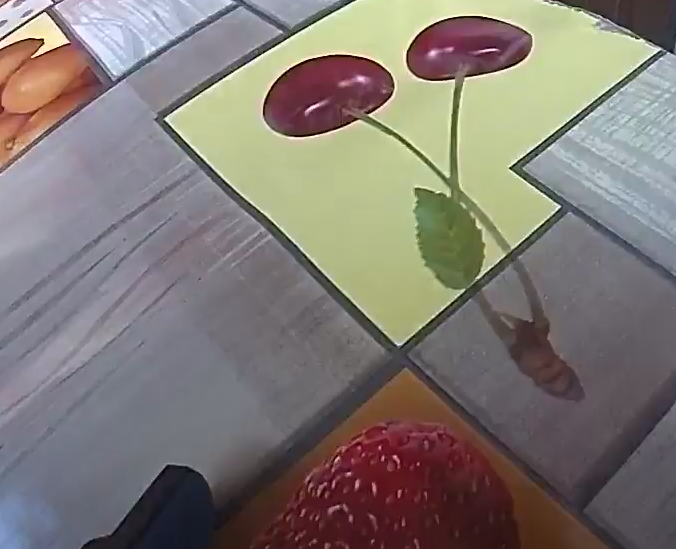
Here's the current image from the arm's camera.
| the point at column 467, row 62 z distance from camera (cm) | 18 |
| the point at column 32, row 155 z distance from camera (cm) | 20 |
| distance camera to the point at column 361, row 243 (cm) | 14 |
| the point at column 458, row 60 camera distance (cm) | 18 |
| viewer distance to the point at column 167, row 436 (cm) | 12 |
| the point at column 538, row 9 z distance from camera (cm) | 19 |
